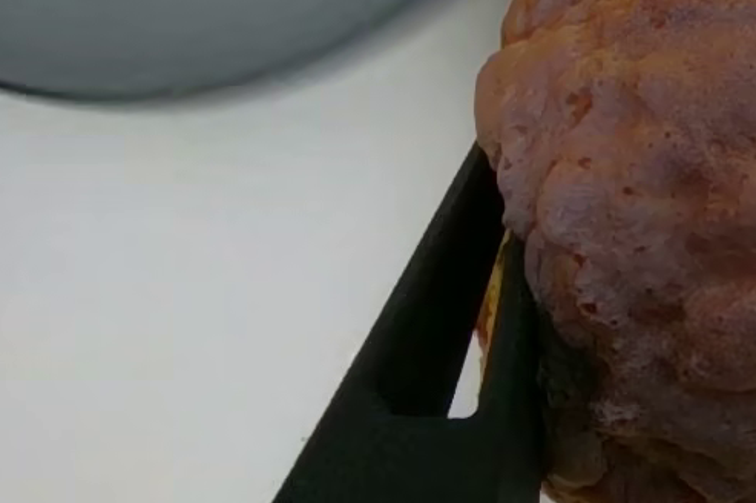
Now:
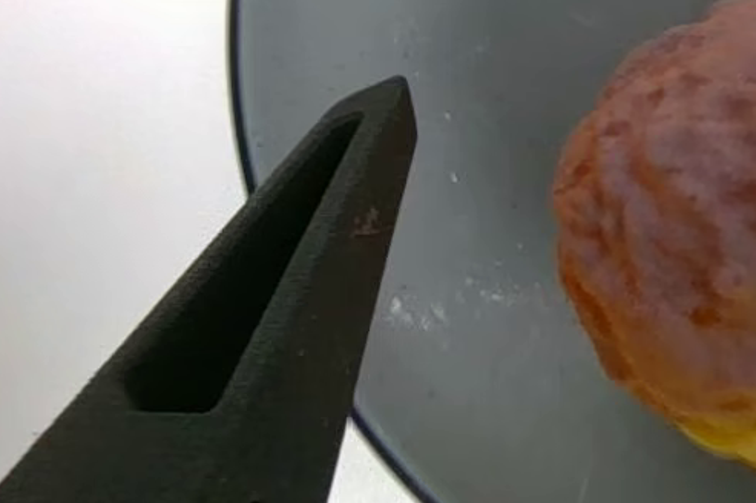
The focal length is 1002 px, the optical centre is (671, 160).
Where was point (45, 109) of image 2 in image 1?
out of view
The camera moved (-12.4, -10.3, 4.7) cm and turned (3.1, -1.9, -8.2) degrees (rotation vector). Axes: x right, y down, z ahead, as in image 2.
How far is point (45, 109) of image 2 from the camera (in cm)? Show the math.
In image 1: out of view, so can't triangulate
Depth by eye ≈ 20.3 cm
